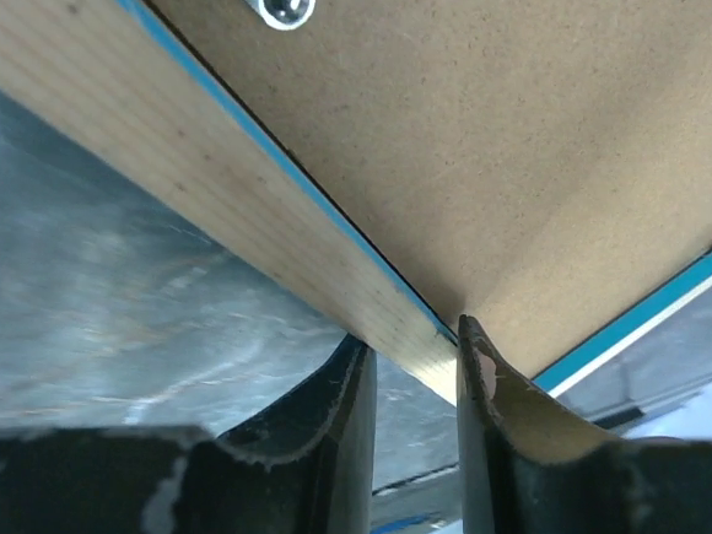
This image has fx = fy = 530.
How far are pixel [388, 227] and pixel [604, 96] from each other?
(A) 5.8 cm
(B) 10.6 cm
A
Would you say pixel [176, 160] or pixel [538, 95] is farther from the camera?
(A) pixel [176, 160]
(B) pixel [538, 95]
B
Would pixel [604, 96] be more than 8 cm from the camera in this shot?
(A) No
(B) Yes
B
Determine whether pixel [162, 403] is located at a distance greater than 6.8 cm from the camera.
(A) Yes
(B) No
A
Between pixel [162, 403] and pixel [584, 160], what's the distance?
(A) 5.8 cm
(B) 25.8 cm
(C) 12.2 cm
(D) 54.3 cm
C
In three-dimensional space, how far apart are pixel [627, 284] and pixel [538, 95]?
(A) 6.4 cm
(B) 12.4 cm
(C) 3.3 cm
B
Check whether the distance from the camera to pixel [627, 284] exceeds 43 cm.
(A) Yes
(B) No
B
